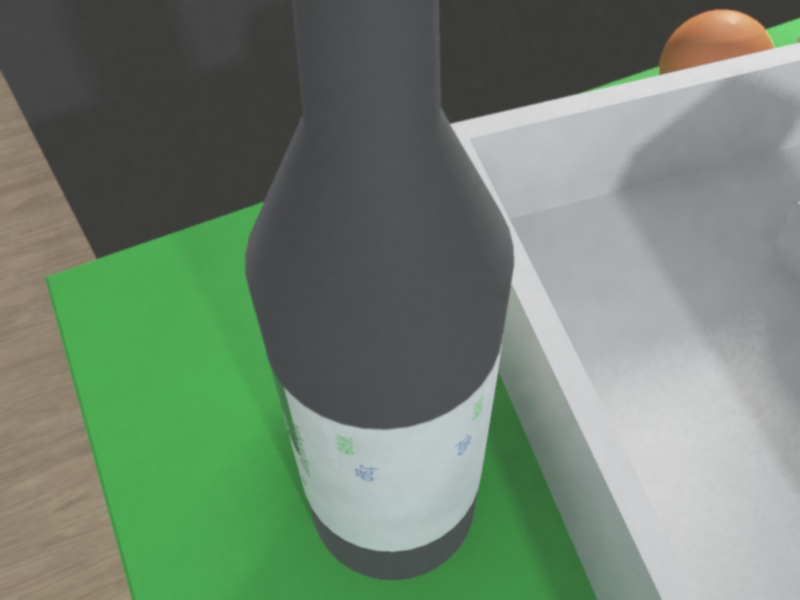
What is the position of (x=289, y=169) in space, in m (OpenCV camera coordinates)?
(-0.027, -0.031, 0.205)

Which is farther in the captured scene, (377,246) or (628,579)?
(628,579)

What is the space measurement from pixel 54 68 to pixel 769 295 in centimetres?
61.4

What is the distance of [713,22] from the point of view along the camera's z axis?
0.483 meters

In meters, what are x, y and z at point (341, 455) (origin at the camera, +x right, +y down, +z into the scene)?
(-0.019, 0.049, 0.269)

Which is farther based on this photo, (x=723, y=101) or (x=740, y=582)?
(x=723, y=101)

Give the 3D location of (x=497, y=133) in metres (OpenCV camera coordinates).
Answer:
(0.048, -0.083, 0.422)

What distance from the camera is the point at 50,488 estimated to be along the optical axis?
122.0 cm

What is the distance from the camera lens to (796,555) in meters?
0.373

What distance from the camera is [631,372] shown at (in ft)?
1.396

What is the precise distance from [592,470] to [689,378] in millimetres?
120

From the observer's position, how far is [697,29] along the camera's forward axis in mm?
486

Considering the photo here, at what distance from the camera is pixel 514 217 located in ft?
1.585

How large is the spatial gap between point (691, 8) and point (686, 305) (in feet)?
2.413

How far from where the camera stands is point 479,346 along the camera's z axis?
0.232 m

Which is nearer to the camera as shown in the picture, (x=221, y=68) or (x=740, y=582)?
(x=740, y=582)

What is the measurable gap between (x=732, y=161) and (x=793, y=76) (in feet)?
0.204

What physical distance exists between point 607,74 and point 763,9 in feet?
0.772

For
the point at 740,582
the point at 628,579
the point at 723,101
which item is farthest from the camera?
the point at 723,101

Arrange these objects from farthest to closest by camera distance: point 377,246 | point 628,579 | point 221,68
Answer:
1. point 221,68
2. point 628,579
3. point 377,246

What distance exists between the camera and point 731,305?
1.468 feet

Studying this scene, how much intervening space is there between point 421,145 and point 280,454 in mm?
250

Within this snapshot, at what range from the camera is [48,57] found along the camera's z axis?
2.417 feet
